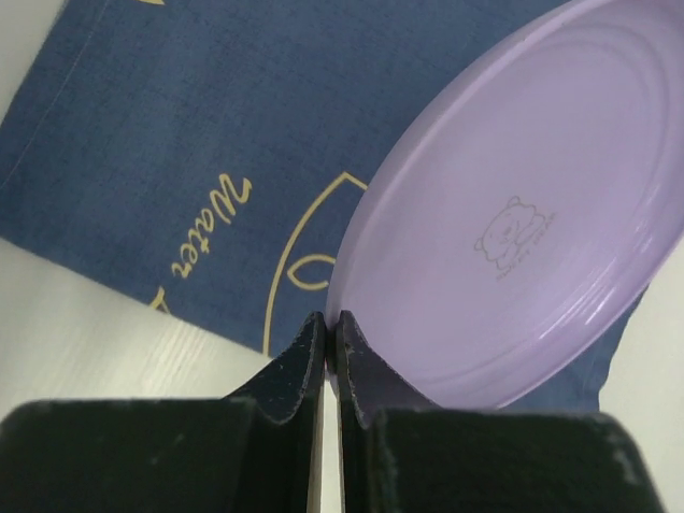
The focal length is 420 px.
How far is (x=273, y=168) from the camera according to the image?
315 millimetres

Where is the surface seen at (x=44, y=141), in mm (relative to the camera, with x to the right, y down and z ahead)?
(-199, -77, 279)

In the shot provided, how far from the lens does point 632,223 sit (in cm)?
20.7

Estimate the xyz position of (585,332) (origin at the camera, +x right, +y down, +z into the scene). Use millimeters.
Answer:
(134, 42, 229)

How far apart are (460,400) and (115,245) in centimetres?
24.8

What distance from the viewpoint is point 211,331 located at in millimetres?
312

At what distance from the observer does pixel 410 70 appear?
1.113ft

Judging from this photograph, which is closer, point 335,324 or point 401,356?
point 335,324

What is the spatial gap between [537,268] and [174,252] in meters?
0.239

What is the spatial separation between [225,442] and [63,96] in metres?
0.330

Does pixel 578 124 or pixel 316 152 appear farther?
pixel 316 152

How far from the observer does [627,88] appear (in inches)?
5.93

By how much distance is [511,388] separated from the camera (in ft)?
0.752

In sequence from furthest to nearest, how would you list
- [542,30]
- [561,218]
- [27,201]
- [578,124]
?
[27,201] > [561,218] > [578,124] > [542,30]

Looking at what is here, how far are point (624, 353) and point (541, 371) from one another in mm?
251

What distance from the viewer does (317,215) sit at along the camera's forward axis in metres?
0.327

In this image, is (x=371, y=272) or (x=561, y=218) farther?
(x=561, y=218)

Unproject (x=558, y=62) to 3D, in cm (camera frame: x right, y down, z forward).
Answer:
(6.8, -6.1, 13.1)

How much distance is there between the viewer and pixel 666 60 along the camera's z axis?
0.147m

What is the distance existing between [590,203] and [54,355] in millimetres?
344

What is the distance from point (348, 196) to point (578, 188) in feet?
0.596

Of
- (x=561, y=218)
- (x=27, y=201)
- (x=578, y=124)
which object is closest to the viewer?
(x=578, y=124)

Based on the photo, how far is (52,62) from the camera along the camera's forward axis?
0.911ft
